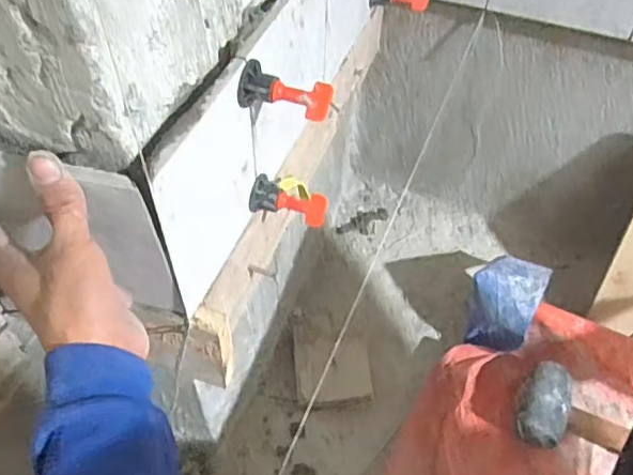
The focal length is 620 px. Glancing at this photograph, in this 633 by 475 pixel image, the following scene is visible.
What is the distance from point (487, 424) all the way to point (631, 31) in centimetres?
48.1

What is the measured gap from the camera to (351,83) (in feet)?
2.348

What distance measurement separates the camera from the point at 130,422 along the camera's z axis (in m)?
0.300

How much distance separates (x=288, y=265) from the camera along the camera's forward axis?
2.543ft

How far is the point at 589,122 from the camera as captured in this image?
78.4 centimetres

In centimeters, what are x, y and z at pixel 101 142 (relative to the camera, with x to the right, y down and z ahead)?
(-12.1, -5.3, 34.6)

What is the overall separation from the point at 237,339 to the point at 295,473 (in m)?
0.193

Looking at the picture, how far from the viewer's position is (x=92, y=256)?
33.0 centimetres

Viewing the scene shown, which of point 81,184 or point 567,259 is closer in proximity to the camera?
point 81,184

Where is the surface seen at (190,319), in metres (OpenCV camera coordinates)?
(-0.092, 0.060, 0.452)

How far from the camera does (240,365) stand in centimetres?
73.6

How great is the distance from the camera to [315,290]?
905 mm

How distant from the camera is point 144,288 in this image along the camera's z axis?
0.433m

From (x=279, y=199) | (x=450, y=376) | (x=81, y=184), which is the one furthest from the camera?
(x=450, y=376)

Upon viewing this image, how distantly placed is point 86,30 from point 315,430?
0.618 m

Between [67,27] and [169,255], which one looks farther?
[169,255]

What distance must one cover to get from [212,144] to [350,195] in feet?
2.029

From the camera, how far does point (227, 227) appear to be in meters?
0.470

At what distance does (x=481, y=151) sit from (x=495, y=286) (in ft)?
0.655

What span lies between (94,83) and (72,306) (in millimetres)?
114

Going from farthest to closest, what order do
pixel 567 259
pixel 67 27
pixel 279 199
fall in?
pixel 567 259 > pixel 279 199 > pixel 67 27

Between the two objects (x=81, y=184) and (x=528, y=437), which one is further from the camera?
(x=528, y=437)

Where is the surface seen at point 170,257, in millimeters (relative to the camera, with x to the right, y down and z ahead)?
(-92, 12, 389)
